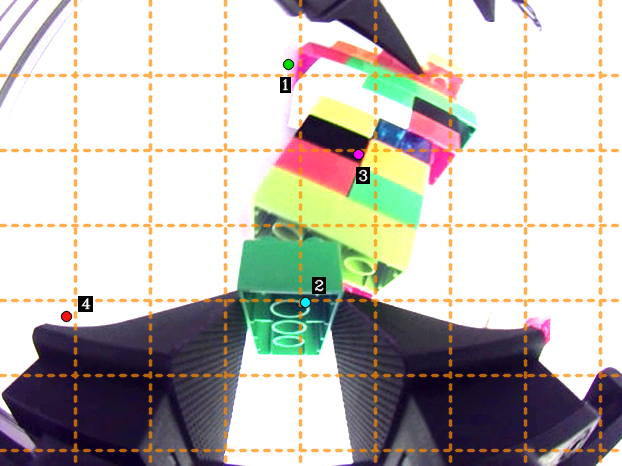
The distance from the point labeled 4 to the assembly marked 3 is 186 millimetres.
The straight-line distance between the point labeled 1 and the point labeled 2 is 181 millimetres.
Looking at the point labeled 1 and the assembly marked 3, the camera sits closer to the assembly marked 3.
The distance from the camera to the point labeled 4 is 125 millimetres.
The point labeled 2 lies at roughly 99 millimetres from the camera.
